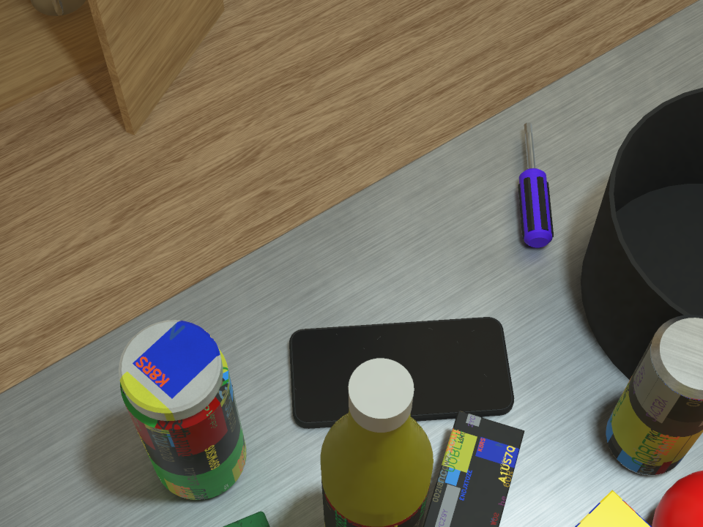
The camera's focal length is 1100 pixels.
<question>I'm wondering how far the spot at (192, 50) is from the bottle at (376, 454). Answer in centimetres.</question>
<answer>About 125 centimeters.</answer>
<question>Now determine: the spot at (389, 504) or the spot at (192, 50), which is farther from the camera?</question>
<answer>The spot at (192, 50).</answer>
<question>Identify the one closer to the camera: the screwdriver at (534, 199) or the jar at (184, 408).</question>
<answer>The jar.</answer>
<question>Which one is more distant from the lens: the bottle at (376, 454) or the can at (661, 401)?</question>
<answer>The can.</answer>
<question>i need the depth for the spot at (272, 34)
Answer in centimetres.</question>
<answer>About 172 centimeters.</answer>
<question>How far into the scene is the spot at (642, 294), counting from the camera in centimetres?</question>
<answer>About 67 centimeters.</answer>
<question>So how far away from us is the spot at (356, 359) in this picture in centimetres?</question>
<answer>About 75 centimeters.</answer>
